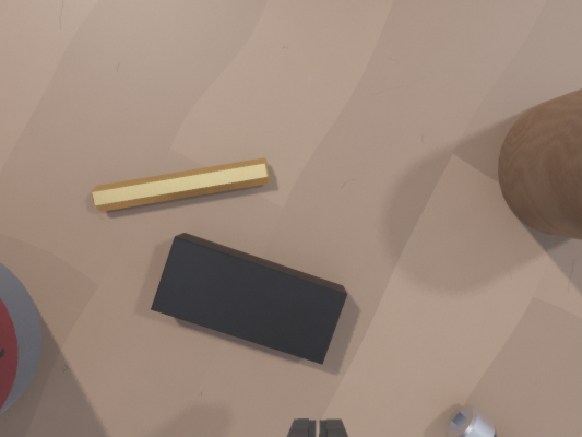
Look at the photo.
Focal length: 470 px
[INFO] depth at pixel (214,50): 170mm
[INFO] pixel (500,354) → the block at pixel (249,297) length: 99mm
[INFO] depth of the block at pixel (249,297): 159mm
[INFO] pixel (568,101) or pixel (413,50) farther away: Pixel (413,50)
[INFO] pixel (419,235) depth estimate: 173mm
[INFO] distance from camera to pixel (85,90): 171mm
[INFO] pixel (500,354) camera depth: 175mm
